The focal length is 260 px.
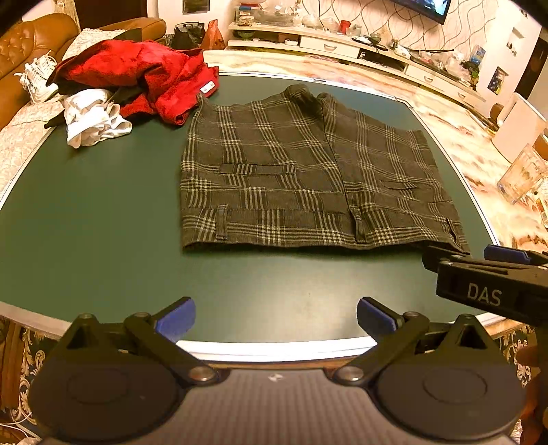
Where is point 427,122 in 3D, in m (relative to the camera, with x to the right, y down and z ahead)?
(0.402, -0.310, 0.544)

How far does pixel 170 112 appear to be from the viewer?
34.6 cm

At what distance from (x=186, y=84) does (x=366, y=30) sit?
214.0 cm

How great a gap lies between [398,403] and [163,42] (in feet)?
6.048

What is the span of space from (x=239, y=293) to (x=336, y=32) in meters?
2.271

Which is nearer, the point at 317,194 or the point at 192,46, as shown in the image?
the point at 317,194

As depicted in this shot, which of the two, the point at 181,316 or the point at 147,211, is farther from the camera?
the point at 147,211

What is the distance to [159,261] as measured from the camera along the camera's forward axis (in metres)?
0.237

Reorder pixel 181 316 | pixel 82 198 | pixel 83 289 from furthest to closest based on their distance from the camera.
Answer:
1. pixel 82 198
2. pixel 83 289
3. pixel 181 316

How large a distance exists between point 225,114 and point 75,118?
268 mm

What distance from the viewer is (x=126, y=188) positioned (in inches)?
11.10

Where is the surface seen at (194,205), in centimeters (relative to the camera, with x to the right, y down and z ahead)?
(-8.7, -3.4, 25.5)

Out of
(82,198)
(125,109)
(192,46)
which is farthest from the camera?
(192,46)

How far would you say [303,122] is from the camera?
1.239 ft

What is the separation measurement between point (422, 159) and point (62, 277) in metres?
0.569

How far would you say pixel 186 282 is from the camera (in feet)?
0.753

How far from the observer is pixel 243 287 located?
23.4cm

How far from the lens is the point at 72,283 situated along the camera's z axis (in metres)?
0.206

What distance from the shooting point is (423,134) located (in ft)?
1.379

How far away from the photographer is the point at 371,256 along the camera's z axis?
0.884 ft

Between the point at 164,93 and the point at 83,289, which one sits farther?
the point at 164,93

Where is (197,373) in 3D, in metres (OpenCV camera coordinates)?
(-0.021, 0.036, 0.059)

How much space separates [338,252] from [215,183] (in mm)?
156
